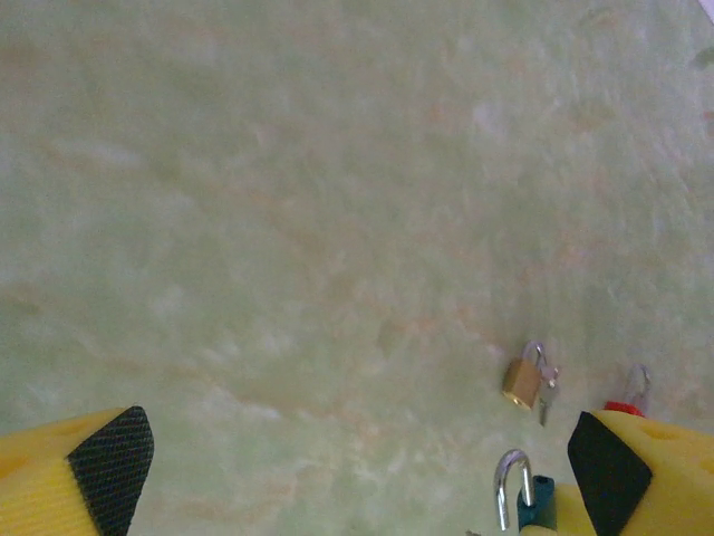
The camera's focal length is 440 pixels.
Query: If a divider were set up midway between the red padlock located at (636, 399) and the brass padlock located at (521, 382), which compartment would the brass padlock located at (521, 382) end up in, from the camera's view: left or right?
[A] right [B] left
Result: [B] left
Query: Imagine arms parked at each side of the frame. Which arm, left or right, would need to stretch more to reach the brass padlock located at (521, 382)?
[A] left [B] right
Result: [A] left
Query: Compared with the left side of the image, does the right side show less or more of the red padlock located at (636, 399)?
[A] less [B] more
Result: [B] more
